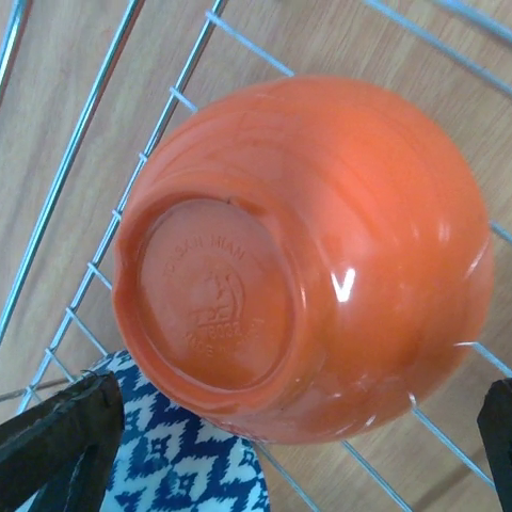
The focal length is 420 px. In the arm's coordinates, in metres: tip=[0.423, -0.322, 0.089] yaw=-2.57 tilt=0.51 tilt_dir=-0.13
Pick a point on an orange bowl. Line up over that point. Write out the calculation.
Orange bowl: pixel (303, 250)
Where the gripper would land: (301, 400)
Offset right in the picture ≈ 0.002 m
Offset up in the picture ≈ 0.035 m
Picture right, in the arm's axes = (cos(yaw), sin(yaw)) = (cos(-2.57), sin(-2.57)) = (-0.841, -0.541)
Picture up, in the arm's axes = (-sin(yaw), cos(yaw)) = (0.541, -0.841)
Move = offset right * picture right + offset up * picture up = 0.002 * (-0.841, -0.541) + 0.035 * (0.541, -0.841) = (0.017, -0.031) m
Target = tip + move = (0.423, -0.322) + (0.017, -0.031) = (0.440, -0.353) m
Length of the move = sqrt(0.017^2 + (-0.031)^2) = 0.035 m
Lined up before the move (within 0.02 m)? 0.035 >= 0.02, so no
